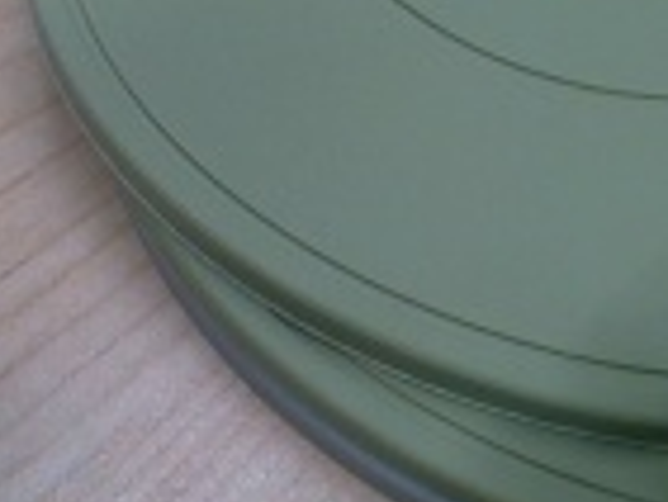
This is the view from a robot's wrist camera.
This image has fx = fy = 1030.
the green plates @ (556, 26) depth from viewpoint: 5in
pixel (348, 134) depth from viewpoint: 5in
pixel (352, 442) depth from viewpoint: 4in
